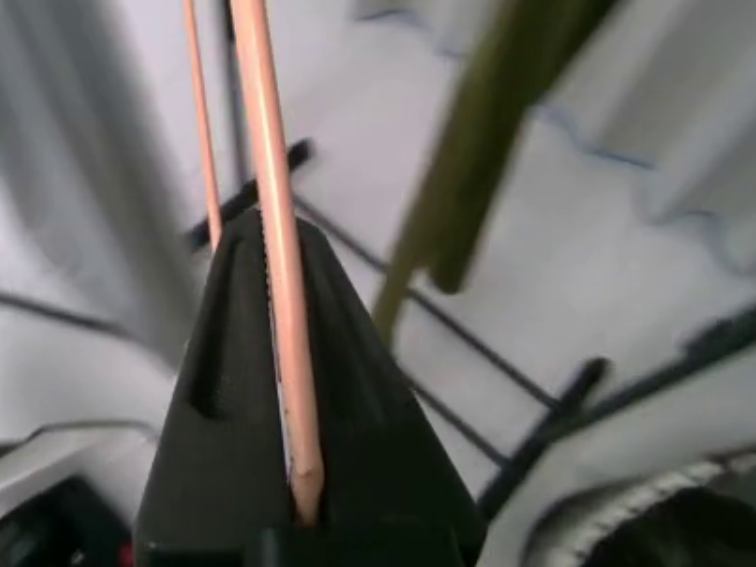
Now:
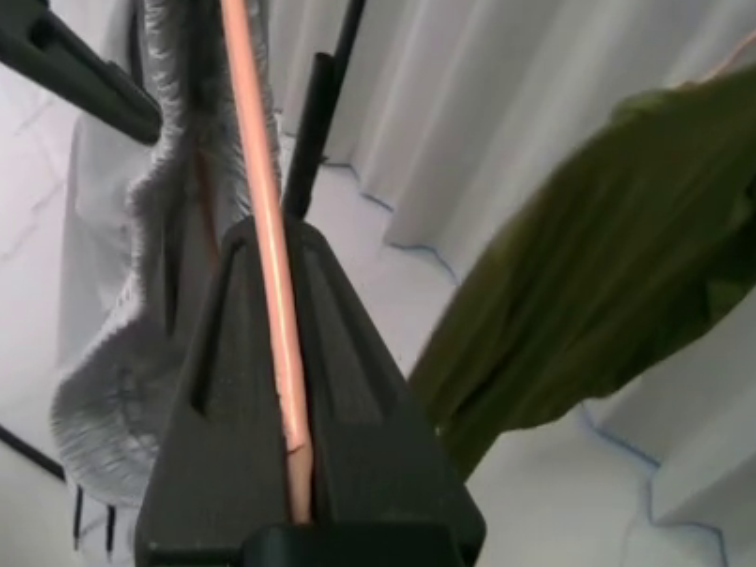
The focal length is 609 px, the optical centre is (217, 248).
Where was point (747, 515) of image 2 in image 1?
[735, 193]
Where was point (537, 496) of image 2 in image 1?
[538, 228]
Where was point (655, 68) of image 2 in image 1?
out of view
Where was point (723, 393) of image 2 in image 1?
[707, 82]
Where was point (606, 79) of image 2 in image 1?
out of view
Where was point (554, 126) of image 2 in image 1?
out of view
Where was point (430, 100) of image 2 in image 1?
out of view
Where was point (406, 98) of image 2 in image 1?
out of view
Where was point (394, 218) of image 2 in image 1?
out of view
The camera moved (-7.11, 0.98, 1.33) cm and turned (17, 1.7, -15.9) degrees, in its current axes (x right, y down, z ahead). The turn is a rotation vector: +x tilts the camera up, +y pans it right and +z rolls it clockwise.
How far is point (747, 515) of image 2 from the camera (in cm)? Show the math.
In image 1: (735, 193)
Lens distortion: too large to triangulate
Depth ≈ 104.9 cm
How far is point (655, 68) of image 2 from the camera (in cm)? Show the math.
In image 1: out of view, so can't triangulate
Depth ≈ 101.9 cm
